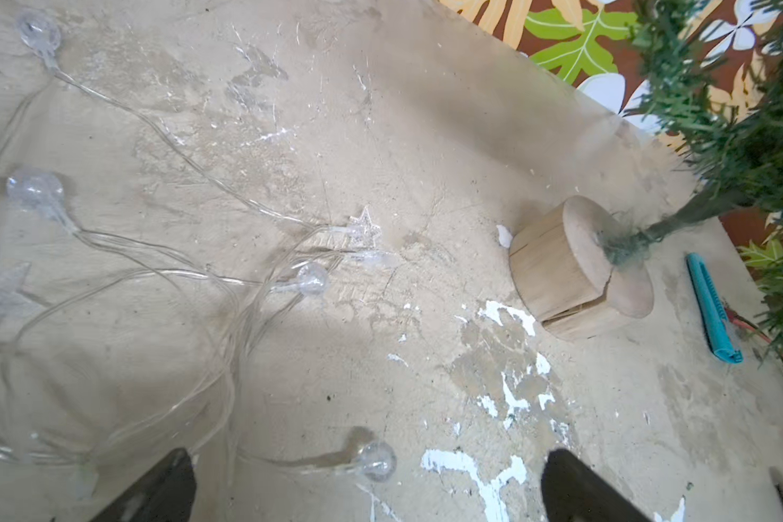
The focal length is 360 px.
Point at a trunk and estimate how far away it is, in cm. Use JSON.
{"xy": [706, 205], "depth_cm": 20.6}
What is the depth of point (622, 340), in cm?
31.1
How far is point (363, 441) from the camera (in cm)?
17.1
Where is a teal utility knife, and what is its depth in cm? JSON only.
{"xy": [713, 316], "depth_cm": 39.7}
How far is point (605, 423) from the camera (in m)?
0.256
